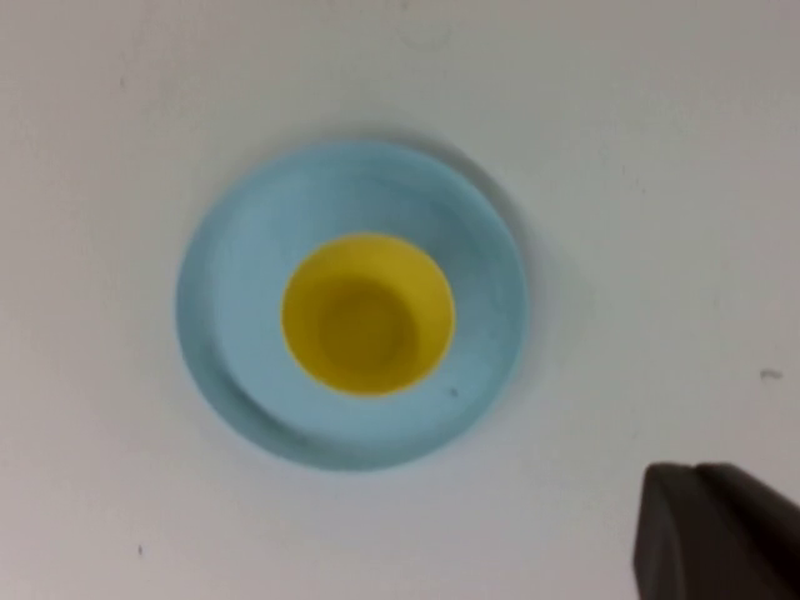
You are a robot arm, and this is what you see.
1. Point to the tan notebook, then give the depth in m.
The camera can't see the tan notebook from here.
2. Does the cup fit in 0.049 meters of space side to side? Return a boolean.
false
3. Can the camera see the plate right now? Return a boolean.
true
